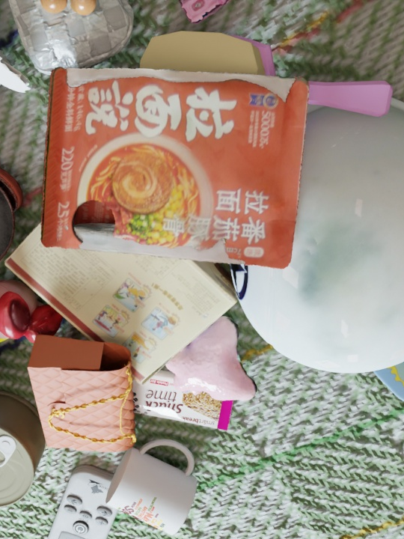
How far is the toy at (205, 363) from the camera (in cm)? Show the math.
Edges: (166, 364), (255, 392)
Actual size ≈ 10.6 cm
Apparent size = sqrt((255 - 166)^2 + (392 - 364)^2) = 93 px
Focal length ≈ 690 px
Depth = focal length * actual size / apparent size = 690 * 10.6 / 93 = 78.6 cm
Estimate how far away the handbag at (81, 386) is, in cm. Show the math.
Edges: (81, 340), (81, 451)
Actual size ≈ 12.6 cm
Apparent size = 451 - 340 = 111 px
Depth = focal length * actual size / apparent size = 690 * 12.6 / 111 = 78.3 cm
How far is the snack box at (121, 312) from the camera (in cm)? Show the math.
Edges: (37, 224), (184, 347)
Actual size ≈ 20.8 cm
Apparent size = sqrt((184 - 37)^2 + (347 - 224)^2) = 192 px
Depth = focal length * actual size / apparent size = 690 * 20.8 / 192 = 74.8 cm
